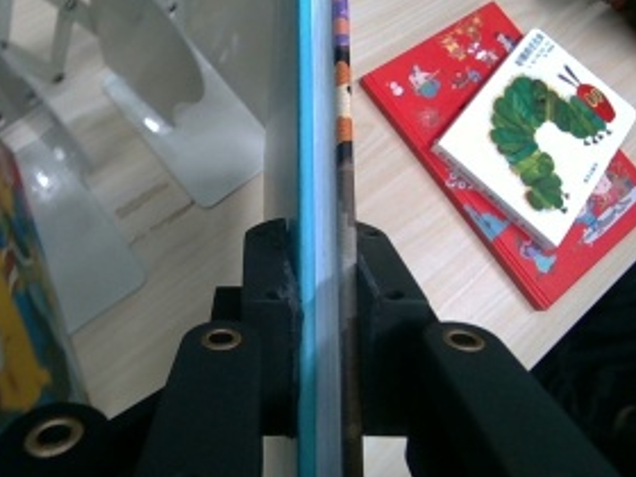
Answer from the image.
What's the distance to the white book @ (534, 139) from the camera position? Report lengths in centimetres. approx. 42.2 centimetres
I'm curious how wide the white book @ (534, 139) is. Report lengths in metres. approx. 0.124 metres
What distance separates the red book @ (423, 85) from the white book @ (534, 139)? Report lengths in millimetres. approx. 106 millimetres
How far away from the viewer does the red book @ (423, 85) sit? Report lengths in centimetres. approx. 43.5 centimetres
